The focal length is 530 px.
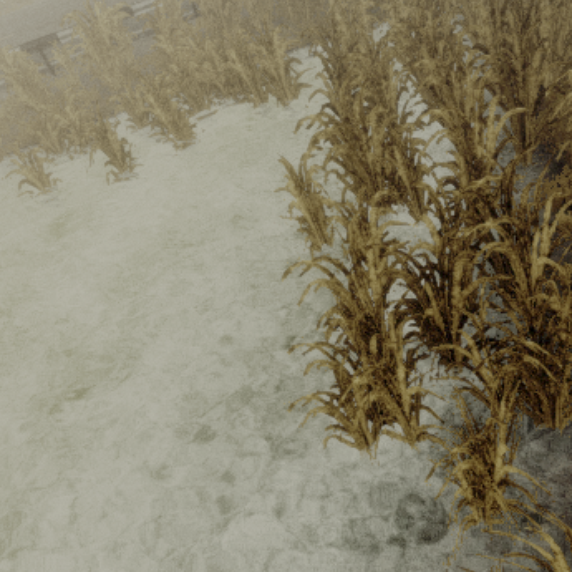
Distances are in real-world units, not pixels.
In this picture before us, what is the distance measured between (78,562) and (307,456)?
2.54 meters

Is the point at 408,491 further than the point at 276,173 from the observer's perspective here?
No

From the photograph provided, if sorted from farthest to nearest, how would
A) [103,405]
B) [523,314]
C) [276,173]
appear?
[276,173] > [103,405] > [523,314]

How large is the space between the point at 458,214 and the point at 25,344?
21.3 feet

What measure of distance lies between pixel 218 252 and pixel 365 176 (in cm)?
264

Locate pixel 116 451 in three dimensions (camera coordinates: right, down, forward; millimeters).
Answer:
(-1976, 1881, 6314)

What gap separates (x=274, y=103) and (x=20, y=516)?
27.2 feet

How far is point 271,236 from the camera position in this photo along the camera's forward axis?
7948mm

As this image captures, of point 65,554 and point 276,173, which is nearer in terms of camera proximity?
point 65,554

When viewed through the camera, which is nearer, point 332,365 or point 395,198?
point 332,365

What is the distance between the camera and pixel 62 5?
54.6 ft

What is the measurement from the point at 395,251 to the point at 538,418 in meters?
1.95

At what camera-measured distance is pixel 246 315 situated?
23.1 ft

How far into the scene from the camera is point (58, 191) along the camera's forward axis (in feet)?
35.1

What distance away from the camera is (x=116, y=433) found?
6.49 m

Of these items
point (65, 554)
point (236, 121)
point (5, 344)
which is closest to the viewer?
point (65, 554)

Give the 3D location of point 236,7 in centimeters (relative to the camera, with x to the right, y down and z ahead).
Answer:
(-120, -672, 1203)

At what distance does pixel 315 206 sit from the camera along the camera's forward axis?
648cm

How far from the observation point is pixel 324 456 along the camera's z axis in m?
5.47

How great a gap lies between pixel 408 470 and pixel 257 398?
182cm

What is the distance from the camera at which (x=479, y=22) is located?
8925mm

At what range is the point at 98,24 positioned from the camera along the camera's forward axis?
33.9 ft

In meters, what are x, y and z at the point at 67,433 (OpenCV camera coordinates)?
(-2.74, 1.80, 6.73)
